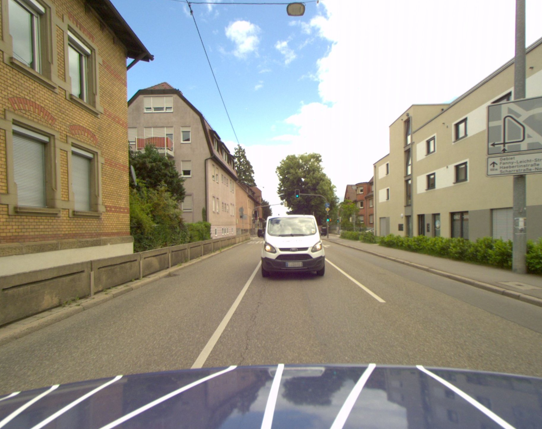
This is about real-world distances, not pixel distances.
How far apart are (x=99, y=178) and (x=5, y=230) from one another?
351 cm

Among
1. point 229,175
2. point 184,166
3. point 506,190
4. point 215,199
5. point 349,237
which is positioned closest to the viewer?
point 506,190

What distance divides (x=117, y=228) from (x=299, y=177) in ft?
156

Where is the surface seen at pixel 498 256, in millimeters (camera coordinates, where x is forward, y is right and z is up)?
(8166, 7204, -1313)

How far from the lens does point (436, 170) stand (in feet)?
67.7

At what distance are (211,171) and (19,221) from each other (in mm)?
17388

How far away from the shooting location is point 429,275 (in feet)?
29.5

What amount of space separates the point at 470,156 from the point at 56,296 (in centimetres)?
2103

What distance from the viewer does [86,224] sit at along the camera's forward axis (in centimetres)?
857

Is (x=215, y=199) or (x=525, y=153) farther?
(x=215, y=199)

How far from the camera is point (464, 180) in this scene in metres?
17.9

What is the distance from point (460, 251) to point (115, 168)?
13667 mm

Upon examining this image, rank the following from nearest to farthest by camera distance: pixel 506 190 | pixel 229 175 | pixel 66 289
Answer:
pixel 66 289 < pixel 506 190 < pixel 229 175

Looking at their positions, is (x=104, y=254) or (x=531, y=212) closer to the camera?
(x=104, y=254)

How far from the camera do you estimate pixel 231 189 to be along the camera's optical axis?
32129 millimetres

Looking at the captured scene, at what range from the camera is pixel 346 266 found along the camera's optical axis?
1129 cm

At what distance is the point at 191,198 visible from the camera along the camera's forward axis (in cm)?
2278

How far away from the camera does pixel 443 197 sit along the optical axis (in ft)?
64.4

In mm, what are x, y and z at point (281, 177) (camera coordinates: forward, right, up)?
(63522, 2641, 8573)

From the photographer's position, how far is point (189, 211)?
22.8 metres

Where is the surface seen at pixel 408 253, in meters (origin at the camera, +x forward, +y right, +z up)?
(14.95, 7.87, -2.23)

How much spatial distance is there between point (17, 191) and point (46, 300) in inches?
128

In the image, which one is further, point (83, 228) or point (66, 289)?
point (83, 228)
